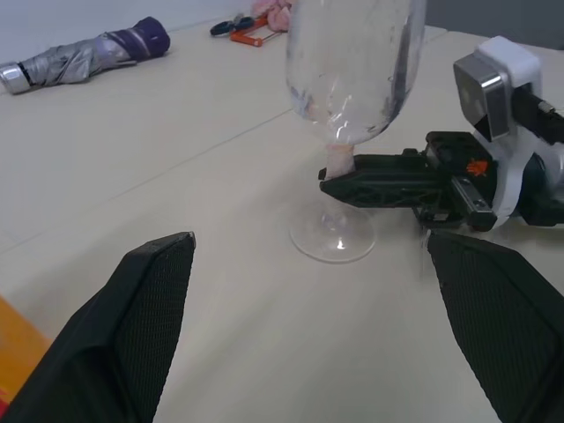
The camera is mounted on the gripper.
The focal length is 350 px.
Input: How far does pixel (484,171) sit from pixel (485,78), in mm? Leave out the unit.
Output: 60
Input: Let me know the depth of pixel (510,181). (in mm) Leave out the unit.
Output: 203
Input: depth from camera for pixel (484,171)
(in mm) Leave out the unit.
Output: 212
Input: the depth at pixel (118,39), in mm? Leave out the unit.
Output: 497
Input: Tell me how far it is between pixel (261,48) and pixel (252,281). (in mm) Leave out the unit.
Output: 486
